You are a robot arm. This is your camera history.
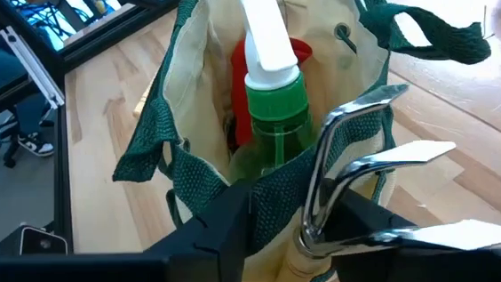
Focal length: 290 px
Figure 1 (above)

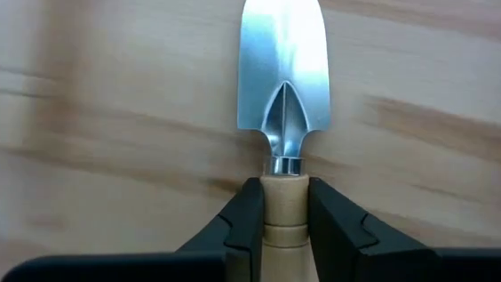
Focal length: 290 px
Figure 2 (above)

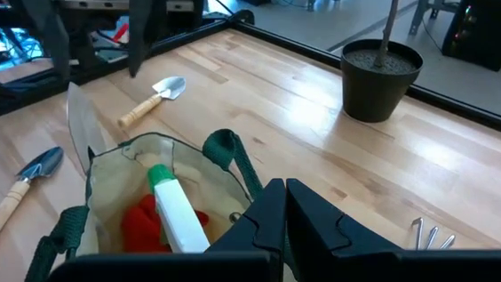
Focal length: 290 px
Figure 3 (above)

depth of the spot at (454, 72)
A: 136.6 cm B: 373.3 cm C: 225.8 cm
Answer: C
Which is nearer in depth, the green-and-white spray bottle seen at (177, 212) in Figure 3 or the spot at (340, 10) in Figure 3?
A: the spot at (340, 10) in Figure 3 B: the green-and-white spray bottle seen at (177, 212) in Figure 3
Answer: B
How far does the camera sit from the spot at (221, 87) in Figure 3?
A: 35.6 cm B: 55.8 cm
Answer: B
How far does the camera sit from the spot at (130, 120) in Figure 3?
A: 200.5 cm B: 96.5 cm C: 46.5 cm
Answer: C
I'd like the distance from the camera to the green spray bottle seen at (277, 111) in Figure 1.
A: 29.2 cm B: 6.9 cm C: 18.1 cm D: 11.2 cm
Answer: D
